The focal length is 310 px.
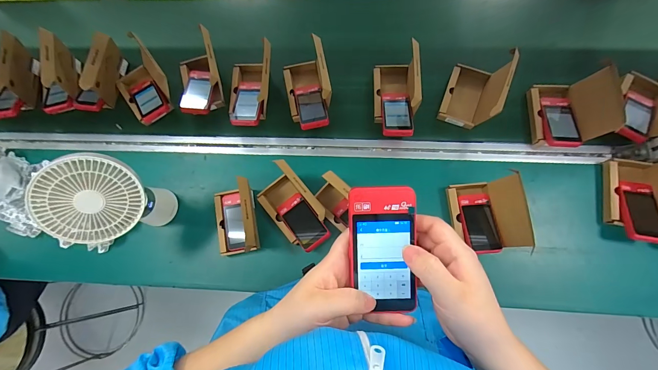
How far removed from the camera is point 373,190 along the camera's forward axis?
289mm

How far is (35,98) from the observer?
79.6 centimetres

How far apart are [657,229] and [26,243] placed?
136.5 centimetres

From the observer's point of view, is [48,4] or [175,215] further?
[48,4]

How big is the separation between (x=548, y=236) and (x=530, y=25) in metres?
0.593

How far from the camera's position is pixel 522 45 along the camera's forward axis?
0.870 meters

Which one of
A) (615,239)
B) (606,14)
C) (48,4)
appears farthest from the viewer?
(48,4)

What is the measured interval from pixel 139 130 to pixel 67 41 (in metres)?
0.637

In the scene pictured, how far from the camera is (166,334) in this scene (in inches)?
57.39

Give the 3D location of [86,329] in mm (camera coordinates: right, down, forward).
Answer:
(-1043, 623, 1329)

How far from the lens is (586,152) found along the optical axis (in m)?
0.717

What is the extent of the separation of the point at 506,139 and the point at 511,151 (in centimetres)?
3.2

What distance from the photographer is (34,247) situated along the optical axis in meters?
0.719

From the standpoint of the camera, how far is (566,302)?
61.7 centimetres

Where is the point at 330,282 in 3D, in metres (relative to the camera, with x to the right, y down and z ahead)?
(0.001, 0.091, 0.288)

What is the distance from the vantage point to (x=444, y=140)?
2.382 feet

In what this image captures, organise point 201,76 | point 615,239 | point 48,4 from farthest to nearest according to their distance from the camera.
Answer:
point 48,4 → point 201,76 → point 615,239

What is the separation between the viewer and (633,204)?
0.665 metres

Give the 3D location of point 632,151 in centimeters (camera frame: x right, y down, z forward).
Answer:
(68.6, -7.7, 69.7)

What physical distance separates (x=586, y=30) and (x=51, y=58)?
1.398 m

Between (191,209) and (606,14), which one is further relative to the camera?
(606,14)

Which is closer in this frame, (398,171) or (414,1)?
(398,171)

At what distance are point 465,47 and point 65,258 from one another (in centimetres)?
118.0
